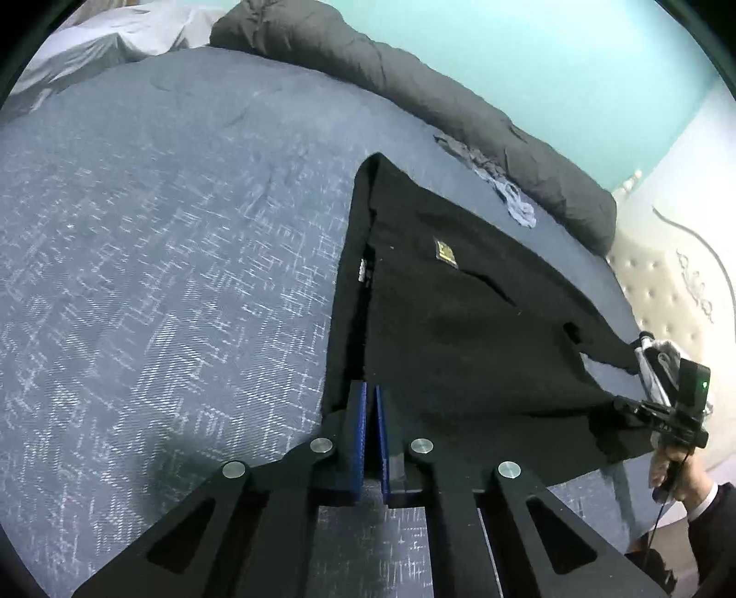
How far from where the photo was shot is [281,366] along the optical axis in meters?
0.156

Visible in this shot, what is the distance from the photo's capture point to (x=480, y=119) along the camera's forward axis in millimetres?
723

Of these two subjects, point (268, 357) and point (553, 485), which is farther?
point (553, 485)

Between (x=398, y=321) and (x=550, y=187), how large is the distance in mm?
1057

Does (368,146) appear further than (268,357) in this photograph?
Yes

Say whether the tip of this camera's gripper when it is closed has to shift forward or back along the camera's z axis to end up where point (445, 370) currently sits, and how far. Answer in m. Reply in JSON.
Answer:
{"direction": "forward", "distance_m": 0.070}

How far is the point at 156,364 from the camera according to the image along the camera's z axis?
115 mm

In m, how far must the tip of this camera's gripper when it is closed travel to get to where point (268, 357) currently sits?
0.063

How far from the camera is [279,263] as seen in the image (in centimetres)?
19.3

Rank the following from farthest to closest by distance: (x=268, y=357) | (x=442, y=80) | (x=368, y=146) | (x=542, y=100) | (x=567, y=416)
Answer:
(x=542, y=100)
(x=442, y=80)
(x=368, y=146)
(x=567, y=416)
(x=268, y=357)

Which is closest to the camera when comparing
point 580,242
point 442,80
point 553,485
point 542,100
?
point 553,485

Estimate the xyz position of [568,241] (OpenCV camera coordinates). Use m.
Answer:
(0.764, -0.278, 0.875)

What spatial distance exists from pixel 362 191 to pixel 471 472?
11.17 inches

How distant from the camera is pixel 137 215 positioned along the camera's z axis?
0.148 m

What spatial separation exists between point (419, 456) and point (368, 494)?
90mm

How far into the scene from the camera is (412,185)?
1.036 feet

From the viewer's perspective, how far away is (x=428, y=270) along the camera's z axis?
0.810 feet

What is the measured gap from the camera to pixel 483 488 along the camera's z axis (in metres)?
0.060

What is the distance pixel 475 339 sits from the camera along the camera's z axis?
0.767 ft

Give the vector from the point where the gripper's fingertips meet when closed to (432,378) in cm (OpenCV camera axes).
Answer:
(4.4, 1.0, 6.1)

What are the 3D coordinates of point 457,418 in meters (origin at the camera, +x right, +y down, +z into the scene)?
(0.062, 0.075, 0.186)

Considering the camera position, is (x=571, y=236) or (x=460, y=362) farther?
(x=571, y=236)

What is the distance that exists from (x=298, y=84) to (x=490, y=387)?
69.4 cm

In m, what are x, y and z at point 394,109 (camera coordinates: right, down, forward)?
(0.070, -0.582, 0.657)

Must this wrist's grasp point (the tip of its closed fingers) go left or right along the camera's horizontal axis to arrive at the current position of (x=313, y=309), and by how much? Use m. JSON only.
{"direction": "left", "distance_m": 0.037}

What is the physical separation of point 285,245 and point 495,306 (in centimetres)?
20.7

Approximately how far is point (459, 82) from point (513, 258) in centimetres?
92.8
